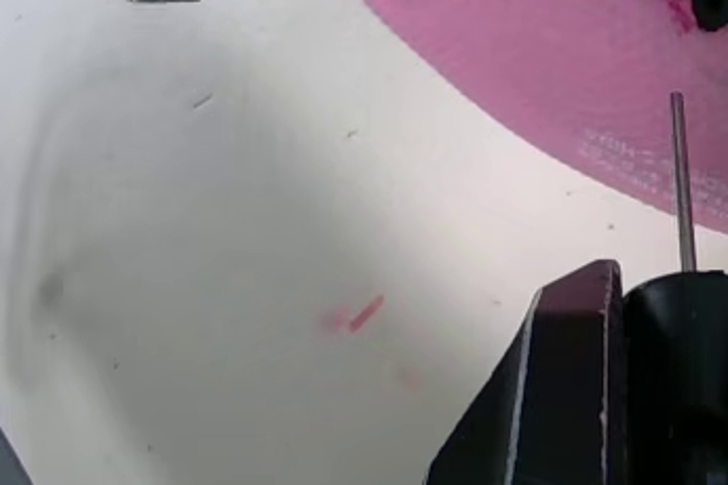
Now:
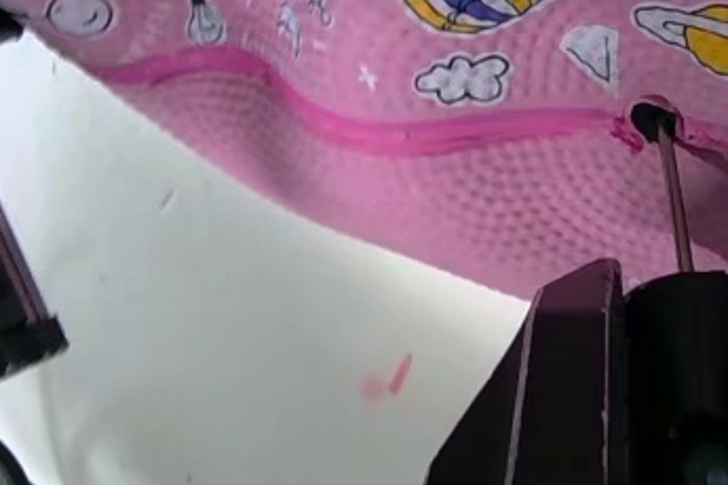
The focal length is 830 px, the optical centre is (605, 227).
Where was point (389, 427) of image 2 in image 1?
[337, 358]
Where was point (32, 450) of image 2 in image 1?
out of view
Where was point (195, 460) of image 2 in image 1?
[129, 351]
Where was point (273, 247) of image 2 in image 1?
[287, 167]
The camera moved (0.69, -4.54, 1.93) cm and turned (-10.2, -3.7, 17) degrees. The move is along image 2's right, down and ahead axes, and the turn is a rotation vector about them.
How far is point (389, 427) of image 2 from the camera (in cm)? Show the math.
Match in image 1: (337, 358)
Lens distortion: small
With the camera's turn undone = (337, 358) rotated by (10.2, 3.7, -17) degrees = (426, 272)
Shift in y = 272 − 427 = -155 px
Pixels from centre = 272 − 227 = 45 px
Depth = (focal length × move down − pixels from centre × move ahead) / shift = (830 × (-4.54) − 45 × 1.93) / (-155) = (-3768.2 − 86.85) / (-155) = -3855.05 / (-155) = 24.9 cm
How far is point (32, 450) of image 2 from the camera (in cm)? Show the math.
Match in image 1: out of view, so can't triangulate
Depth by eye ≈ 31.8 cm
